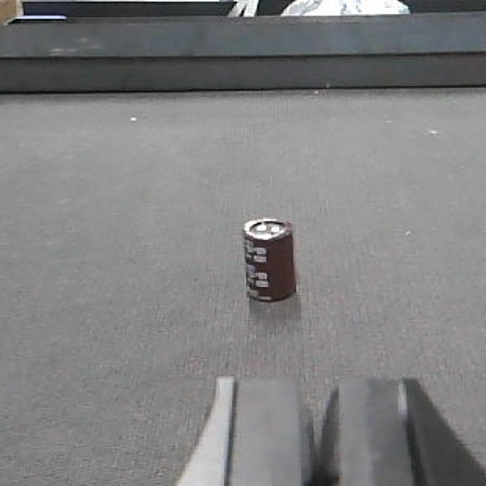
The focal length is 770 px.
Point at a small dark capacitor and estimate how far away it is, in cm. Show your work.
Position in the image: (268, 262)
Endpoints: (267, 218), (272, 301)
Size in pixels = √((272 - 267)² + (301 - 218)²) = 83 px
Real size ≈ 4.9 cm
Depth = focal length · real size / size in pixels = 770 · 4.9 / 83 = 45.5 cm
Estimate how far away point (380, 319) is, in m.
0.432
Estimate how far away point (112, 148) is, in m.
0.712
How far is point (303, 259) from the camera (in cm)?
50.1
